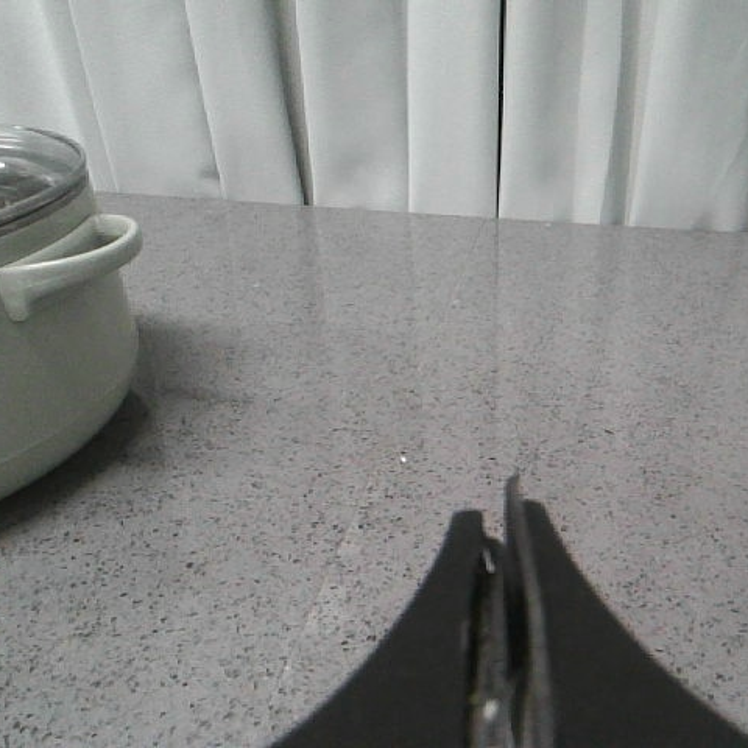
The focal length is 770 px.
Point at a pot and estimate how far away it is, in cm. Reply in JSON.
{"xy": [41, 374], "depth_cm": 35.5}
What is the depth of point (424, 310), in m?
0.578
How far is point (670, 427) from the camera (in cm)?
44.5
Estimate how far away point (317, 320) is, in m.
0.562
